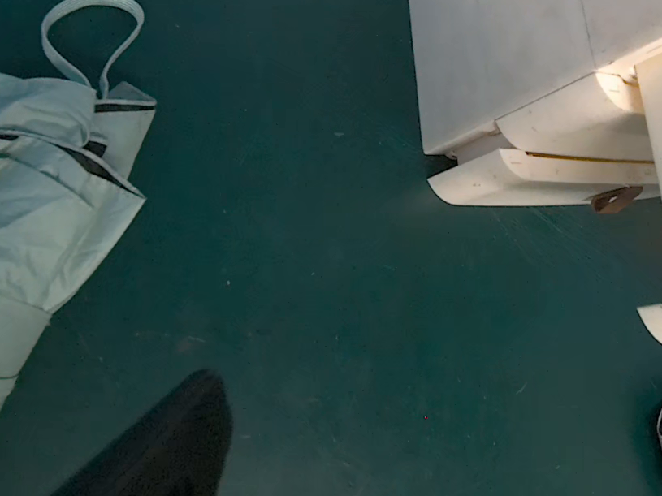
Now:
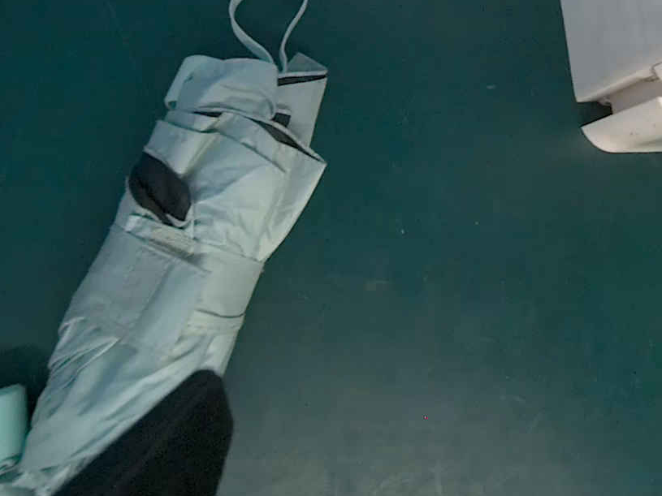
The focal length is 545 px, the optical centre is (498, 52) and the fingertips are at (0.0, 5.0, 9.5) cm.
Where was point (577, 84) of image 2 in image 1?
[426, 136]
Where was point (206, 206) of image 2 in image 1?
out of view
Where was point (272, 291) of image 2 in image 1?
[57, 351]
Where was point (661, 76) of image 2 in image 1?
[503, 130]
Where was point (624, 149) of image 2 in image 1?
[467, 201]
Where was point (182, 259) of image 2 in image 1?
out of view
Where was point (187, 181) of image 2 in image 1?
out of view
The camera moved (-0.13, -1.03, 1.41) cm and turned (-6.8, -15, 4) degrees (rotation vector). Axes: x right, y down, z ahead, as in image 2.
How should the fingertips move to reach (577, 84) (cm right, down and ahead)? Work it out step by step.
Same point in image 1: (426, 136)
Lens distortion: small, but non-square pixels can throw off triangulation
Estimated depth ≈ 34.1 cm
Right of the camera = (x − centre x) × depth ÷ focal length = (577 − 498) × 34.1 ÷ 545 = 4.9 cm
Down from the camera = (y − centre y) × depth ÷ focal length = (84 − 52) × 34.1 ÷ 545 = 2.0 cm
From the fingertips = (right, down, depth) − fingertips = (4.9, 2.0, 34.1) − (0.0, 5.0, 9.5) = (4.9, -3.0, 24.6) cm
Between the fingers? no
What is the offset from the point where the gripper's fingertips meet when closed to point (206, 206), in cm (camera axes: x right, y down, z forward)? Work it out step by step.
Same point in image 1: out of view, so can't triangulate
Estimated depth ≈ 20.9 cm
Right of the camera ≈ -11.2 cm
Down from the camera ≈ 5.5 cm
From the fingertips = (right, down, depth) − fingertips = (-11.2, 5.5, 20.9) − (0.0, 5.0, 9.5) = (-11.2, 0.5, 11.4) cm
Between the fingers? no
